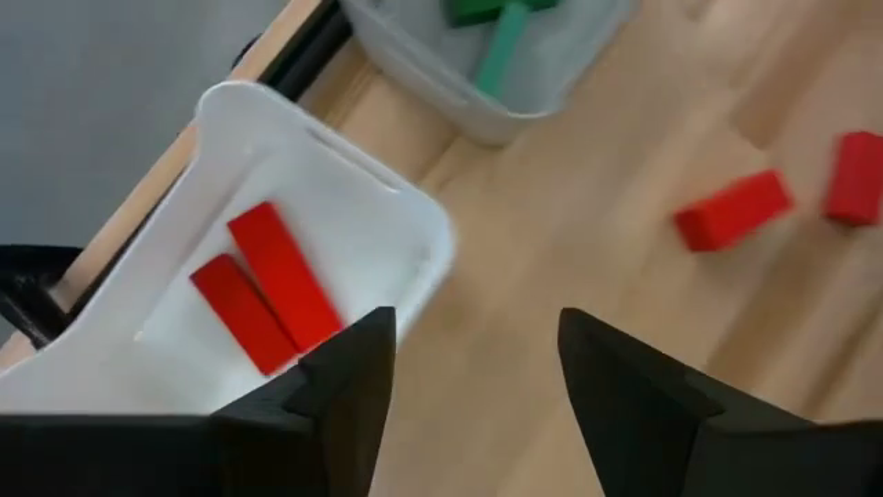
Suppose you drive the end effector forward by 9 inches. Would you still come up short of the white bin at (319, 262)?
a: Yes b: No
b
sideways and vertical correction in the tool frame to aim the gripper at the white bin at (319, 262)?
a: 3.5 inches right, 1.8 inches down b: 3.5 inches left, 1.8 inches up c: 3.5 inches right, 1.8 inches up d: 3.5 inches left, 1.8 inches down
d
